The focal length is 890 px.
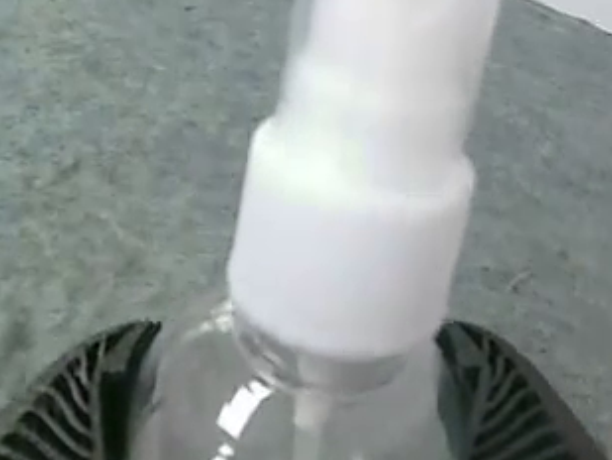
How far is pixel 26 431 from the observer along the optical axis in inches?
4.02

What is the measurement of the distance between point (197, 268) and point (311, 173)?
0.278m

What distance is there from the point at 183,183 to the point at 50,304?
0.077m

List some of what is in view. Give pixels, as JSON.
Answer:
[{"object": "clear capped bottle", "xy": [240, 421]}]

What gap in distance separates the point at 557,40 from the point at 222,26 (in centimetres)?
19.0

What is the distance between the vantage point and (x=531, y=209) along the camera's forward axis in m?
0.418

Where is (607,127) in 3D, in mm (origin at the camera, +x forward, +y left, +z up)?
(453, -155, 52)

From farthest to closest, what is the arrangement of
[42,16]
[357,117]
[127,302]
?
[42,16] → [127,302] → [357,117]

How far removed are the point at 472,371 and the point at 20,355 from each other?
0.873ft

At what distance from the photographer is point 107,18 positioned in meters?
0.464

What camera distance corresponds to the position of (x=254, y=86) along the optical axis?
0.441 m

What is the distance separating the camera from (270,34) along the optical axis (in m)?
0.460

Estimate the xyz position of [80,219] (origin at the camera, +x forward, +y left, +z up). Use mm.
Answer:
(386, 97, 5)

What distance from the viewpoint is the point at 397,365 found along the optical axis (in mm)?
115

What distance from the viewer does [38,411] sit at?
10.6cm

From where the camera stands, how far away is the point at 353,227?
0.102 meters

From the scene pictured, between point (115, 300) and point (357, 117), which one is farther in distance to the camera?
point (115, 300)

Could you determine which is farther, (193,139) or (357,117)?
(193,139)
